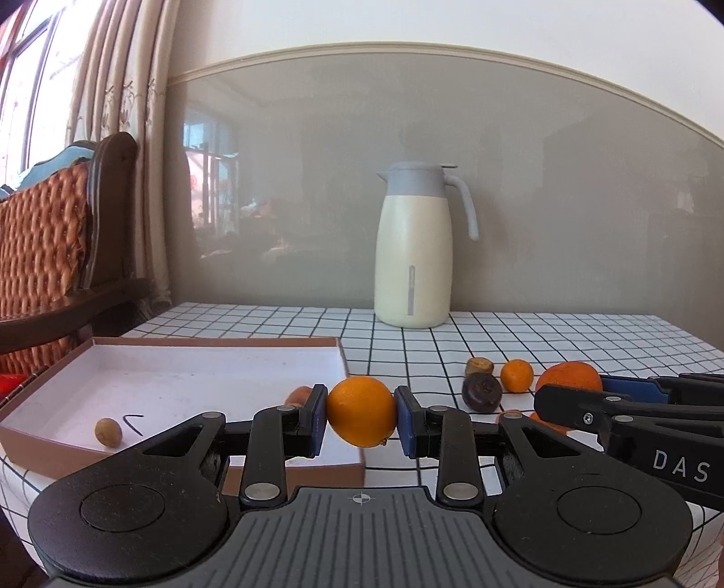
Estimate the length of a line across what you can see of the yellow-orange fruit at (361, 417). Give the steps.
Real size ~ 3.1 cm
Opposite edges: (361, 376), (361, 448)
Apparent size = 448 - 376 = 72 px
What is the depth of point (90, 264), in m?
0.511
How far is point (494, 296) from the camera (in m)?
0.667
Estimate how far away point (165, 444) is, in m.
0.075
